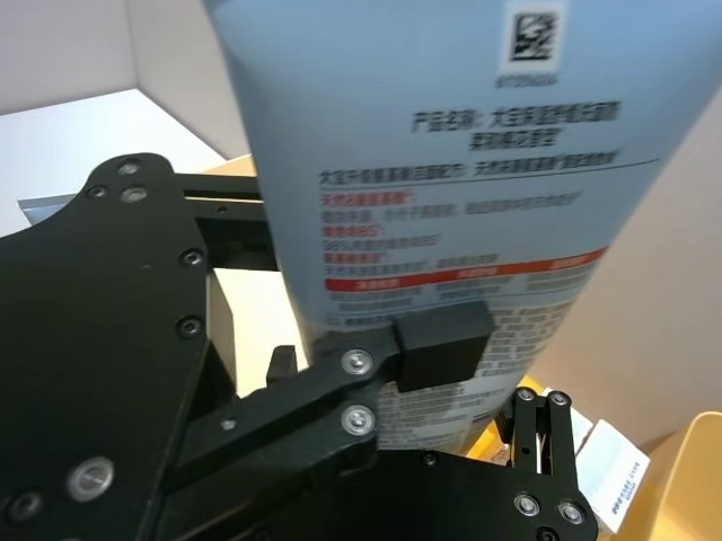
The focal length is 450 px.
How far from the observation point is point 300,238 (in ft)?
0.228

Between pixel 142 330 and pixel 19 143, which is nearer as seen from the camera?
pixel 142 330

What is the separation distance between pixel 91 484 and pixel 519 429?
11.8 centimetres

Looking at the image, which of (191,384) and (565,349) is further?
(565,349)

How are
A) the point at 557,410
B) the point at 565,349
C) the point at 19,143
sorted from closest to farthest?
the point at 557,410, the point at 565,349, the point at 19,143

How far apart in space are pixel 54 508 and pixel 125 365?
0.020 meters

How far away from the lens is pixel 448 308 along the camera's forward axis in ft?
0.258

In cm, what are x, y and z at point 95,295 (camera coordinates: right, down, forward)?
(-4.7, 0.4, 7.7)

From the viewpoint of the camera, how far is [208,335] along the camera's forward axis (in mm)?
75

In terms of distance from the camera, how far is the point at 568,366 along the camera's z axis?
37.2 centimetres

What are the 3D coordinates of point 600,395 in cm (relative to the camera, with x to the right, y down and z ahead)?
(19.6, 10.3, 36.3)

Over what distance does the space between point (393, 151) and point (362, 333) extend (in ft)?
0.128

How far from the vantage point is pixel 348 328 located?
0.081 m

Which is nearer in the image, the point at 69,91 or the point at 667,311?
the point at 667,311

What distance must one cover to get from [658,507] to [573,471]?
0.173 meters

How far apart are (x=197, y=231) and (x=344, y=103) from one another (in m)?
0.051

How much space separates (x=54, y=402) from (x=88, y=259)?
2.9cm

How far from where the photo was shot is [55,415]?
0.204 feet

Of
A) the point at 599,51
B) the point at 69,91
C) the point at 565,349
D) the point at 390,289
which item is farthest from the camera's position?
the point at 69,91

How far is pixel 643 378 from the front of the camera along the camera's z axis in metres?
0.332

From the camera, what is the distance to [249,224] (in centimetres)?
9.9

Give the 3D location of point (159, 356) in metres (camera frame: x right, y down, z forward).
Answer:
(-0.033, 0.014, 0.071)

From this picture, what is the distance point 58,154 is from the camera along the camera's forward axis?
52.9 cm
